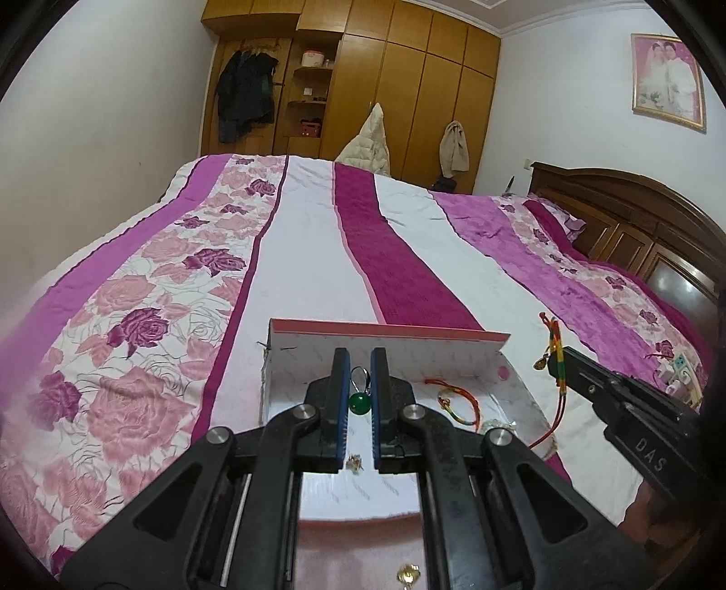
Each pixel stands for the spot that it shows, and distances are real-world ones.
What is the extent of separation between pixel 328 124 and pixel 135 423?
8.262 feet

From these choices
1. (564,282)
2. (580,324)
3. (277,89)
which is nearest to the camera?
(580,324)

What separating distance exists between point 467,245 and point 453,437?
35.53 inches

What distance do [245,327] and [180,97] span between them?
2.700 meters

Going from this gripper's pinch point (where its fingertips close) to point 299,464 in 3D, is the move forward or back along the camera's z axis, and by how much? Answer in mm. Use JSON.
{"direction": "back", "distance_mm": 66}

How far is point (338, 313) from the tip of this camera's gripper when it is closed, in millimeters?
280

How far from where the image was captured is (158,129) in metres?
1.554

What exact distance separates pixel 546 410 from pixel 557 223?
140.8 cm

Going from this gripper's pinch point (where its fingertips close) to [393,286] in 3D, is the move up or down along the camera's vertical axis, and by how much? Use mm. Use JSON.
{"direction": "up", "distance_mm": 41}

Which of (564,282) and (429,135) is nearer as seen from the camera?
(564,282)

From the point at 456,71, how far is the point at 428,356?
286.9cm

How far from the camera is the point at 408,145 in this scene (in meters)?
2.319

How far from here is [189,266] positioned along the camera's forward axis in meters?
0.425

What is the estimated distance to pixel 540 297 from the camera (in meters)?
0.614

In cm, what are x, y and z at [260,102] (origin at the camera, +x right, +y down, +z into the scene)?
(-98.3, -187.9, 221.4)

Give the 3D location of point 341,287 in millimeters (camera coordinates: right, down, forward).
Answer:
(-29, -4, 479)

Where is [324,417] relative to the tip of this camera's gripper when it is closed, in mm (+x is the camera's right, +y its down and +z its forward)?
(-10, 4, -53)

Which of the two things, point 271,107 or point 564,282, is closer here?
point 564,282

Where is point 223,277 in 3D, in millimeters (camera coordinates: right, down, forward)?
(-218, -19, 415)

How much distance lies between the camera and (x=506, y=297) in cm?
57.1

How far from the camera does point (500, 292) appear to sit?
0.590 metres

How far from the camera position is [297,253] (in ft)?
1.846

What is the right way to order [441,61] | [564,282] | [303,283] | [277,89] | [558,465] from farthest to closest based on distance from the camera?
[277,89] → [441,61] → [564,282] → [303,283] → [558,465]

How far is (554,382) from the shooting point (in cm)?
33.5

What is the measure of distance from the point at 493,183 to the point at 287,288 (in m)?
2.485

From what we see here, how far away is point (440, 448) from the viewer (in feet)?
0.204

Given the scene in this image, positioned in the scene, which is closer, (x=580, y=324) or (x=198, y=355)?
(x=198, y=355)
